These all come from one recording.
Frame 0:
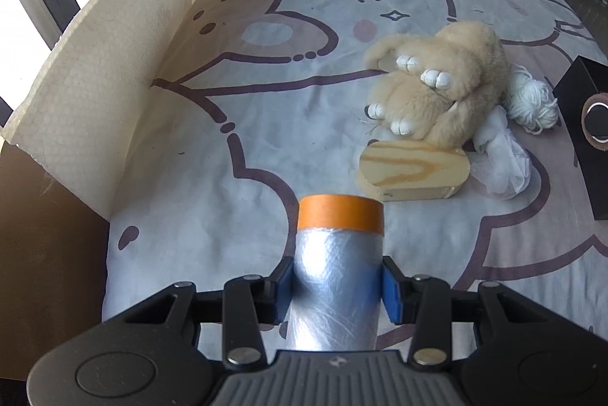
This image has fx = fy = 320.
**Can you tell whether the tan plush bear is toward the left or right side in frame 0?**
right

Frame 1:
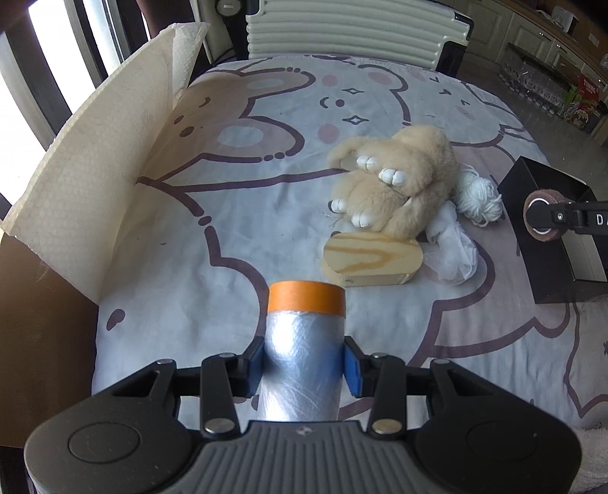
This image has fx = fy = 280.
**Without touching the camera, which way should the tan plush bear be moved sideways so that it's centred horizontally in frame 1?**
left

